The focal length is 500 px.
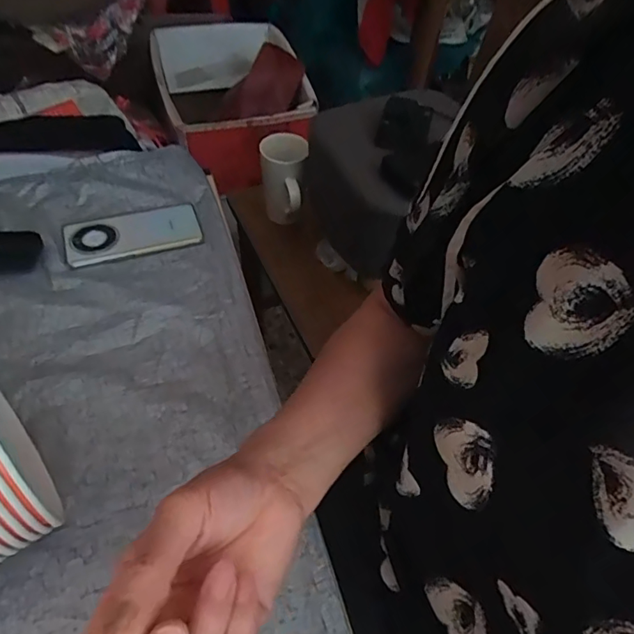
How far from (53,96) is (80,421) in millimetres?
864

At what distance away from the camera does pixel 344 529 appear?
1.480ft

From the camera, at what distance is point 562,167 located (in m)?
0.231

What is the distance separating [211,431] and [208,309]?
148 mm

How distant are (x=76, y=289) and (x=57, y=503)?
9.39 inches

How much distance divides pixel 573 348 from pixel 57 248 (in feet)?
1.867

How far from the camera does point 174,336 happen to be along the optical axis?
0.536 m

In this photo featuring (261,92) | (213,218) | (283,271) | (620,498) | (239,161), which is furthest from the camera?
(261,92)

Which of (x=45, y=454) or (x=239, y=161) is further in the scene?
(x=239, y=161)

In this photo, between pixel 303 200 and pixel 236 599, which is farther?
pixel 303 200

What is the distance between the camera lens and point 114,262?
59.0cm

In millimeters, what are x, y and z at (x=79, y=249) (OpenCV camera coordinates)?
(-281, -80, 589)

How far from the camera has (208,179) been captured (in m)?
0.721

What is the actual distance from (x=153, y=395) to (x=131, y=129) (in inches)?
29.37

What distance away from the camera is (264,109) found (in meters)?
1.409

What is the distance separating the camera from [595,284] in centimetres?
21.7

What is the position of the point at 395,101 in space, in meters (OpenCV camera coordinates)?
(0.118, -0.325, 0.753)

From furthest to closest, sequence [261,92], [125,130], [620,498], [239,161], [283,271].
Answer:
[261,92]
[239,161]
[125,130]
[283,271]
[620,498]

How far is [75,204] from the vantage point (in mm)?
645

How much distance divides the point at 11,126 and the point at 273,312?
70.2 cm

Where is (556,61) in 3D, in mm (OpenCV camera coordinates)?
(114, -121, 236)

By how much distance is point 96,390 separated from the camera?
0.486 meters

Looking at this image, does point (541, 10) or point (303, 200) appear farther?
point (303, 200)
